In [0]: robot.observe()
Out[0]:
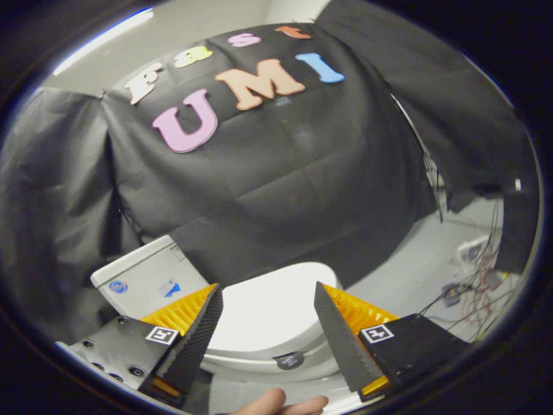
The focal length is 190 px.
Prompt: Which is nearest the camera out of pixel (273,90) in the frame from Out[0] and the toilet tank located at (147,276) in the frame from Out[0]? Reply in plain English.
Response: The toilet tank located at (147,276) in the frame from Out[0], I think.

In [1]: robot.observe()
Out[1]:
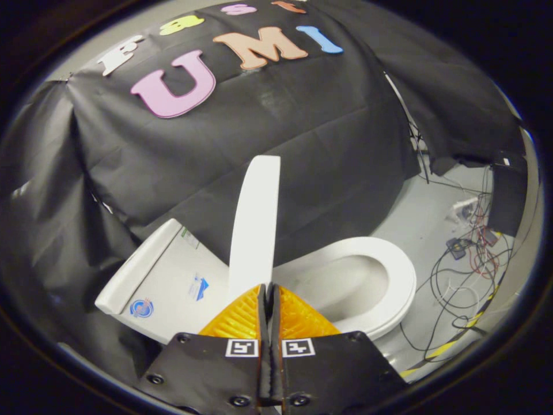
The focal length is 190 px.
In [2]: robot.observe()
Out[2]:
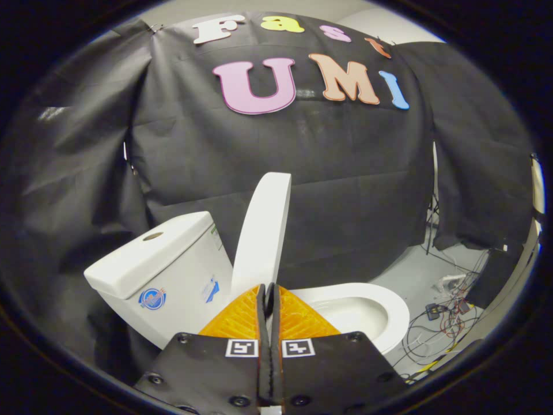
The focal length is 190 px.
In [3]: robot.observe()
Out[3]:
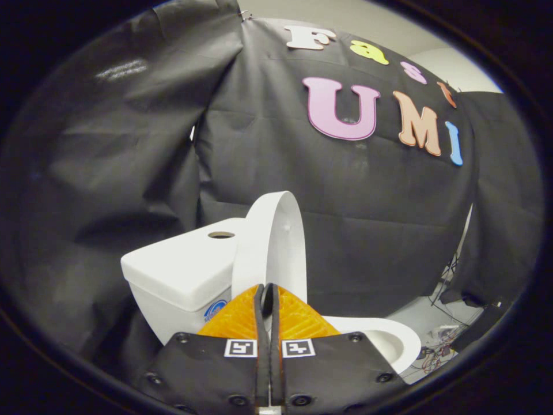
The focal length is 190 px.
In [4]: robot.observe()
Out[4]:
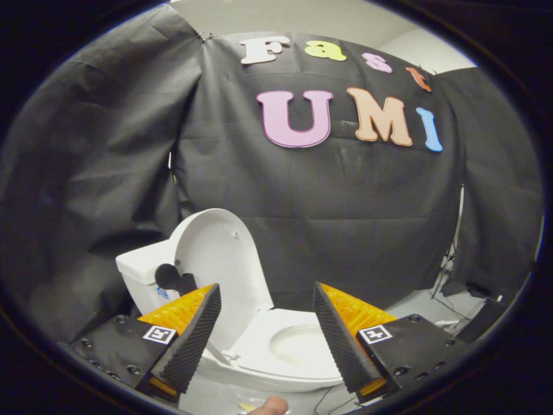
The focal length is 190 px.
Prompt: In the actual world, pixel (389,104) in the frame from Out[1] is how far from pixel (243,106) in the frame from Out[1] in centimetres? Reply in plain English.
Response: Somewhere around 76.8 centimetres.

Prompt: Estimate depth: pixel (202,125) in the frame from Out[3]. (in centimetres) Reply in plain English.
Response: It's roughly 58.4 centimetres from the lens.

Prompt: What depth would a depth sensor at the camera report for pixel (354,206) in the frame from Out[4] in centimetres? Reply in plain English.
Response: I'd say 71.4 centimetres.

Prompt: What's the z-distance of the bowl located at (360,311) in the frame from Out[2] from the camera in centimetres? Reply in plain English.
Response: 33.9 centimetres.

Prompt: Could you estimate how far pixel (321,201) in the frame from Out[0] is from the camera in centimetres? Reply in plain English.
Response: Roughly 76.1 centimetres from the viewpoint.

